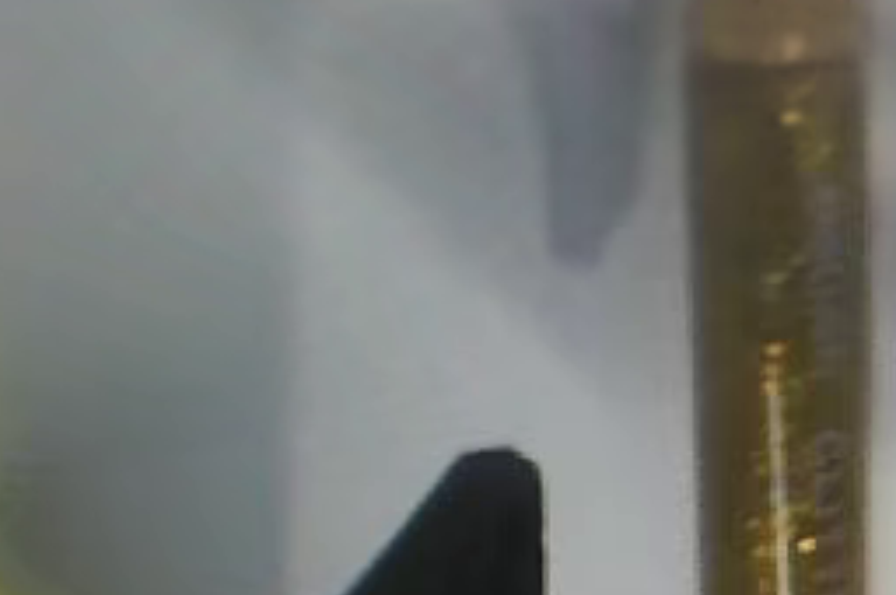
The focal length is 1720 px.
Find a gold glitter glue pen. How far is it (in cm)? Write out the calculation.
Pixel: (778, 99)
Endpoints: (695, 310), (867, 306)
Size in the image = sqrt((867 - 695)**2 + (310 - 306)**2) = 172 px
Real size ~ 1.4 cm
Depth = focal length * real size / size in the image = 1720 * 1.4 / 172 = 14.0 cm
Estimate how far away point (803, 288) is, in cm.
13.4
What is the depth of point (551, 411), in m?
0.15
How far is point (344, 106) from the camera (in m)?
0.14
